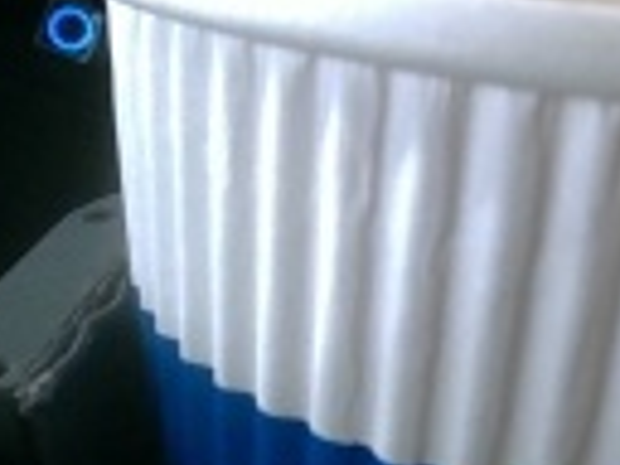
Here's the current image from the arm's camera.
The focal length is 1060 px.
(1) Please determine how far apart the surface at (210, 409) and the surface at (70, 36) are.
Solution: Roughly 1399 mm.
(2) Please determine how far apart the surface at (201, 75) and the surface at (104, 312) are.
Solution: Roughly 27 mm.
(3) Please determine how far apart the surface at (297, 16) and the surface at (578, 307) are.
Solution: Roughly 20 mm.
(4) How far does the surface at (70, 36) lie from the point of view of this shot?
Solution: Roughly 1410 mm.
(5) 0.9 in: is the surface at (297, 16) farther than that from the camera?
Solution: Yes.
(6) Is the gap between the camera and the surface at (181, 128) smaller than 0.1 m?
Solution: Yes.
